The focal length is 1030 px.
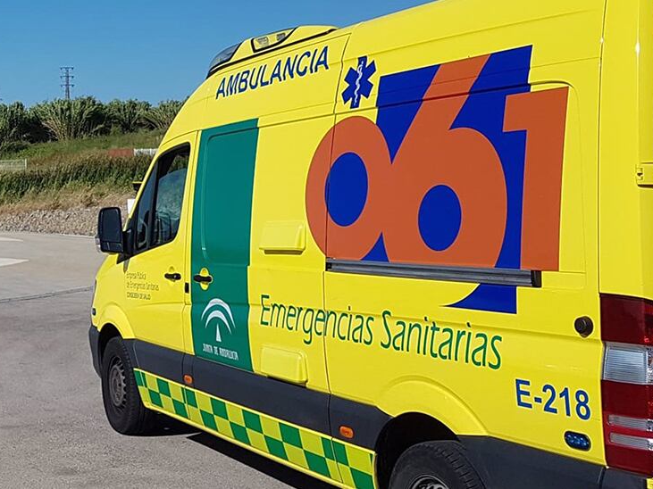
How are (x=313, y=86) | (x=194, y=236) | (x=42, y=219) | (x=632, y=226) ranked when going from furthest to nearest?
(x=42, y=219) > (x=194, y=236) > (x=313, y=86) > (x=632, y=226)

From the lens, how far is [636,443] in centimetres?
354

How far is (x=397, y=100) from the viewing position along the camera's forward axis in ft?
15.4

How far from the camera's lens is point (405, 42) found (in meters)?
4.74

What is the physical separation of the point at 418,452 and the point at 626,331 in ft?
4.21

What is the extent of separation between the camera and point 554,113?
3.86 metres

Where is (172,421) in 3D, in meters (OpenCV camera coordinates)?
(-1.20, 1.38, 8.02)

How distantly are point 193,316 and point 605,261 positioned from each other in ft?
10.8

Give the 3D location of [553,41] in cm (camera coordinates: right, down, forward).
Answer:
(85, -76, 389)

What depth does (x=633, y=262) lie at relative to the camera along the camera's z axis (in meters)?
3.51

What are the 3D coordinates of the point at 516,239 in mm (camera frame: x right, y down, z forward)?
(732, -19, 3985)

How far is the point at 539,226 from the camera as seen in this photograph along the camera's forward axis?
3890mm

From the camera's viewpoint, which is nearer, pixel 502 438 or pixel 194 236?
pixel 502 438

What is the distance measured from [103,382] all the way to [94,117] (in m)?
64.8

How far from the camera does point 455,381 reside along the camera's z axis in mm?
4224

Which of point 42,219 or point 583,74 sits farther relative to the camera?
point 42,219

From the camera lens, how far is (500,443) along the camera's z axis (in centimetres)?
403

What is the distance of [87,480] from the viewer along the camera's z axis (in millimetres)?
6444

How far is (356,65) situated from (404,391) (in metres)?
1.63

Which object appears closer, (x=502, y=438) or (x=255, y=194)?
(x=502, y=438)

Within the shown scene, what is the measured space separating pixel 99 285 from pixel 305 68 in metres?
3.19

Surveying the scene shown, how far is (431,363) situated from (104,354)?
13.8ft

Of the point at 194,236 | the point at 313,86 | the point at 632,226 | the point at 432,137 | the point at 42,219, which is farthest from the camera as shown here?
the point at 42,219
